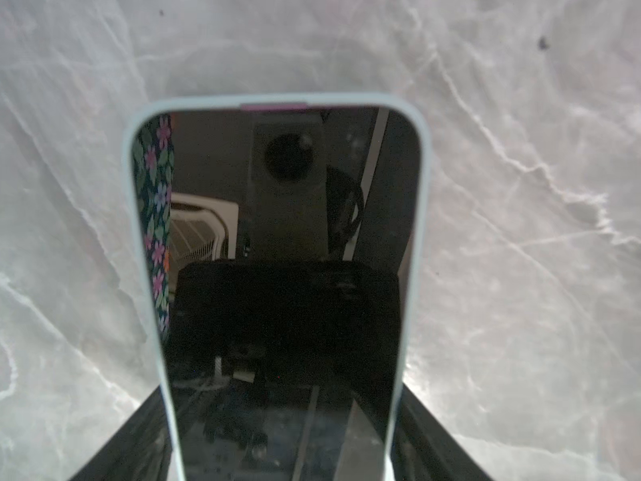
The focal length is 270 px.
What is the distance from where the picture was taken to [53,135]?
6.8cm

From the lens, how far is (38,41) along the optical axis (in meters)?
0.063

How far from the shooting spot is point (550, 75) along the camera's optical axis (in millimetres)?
81

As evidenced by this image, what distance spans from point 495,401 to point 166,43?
0.498ft

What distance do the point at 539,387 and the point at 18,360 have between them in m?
0.190

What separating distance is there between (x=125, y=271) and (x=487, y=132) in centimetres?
11.7

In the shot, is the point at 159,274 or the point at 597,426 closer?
the point at 159,274

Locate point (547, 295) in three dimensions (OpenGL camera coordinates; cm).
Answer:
(7.2, -1.7, -9.7)

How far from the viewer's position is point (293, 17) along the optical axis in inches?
2.73

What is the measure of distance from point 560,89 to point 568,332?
7.2cm

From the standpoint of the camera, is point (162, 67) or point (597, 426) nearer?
point (162, 67)

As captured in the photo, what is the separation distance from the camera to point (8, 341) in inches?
3.21

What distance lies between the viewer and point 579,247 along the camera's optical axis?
0.308 feet

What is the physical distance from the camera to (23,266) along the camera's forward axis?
0.076 meters

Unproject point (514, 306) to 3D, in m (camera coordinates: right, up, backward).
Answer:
(0.062, -0.020, -0.097)

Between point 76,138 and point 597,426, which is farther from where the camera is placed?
point 597,426

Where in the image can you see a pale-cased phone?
(277, 249)

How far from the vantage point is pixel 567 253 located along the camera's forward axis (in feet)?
0.309
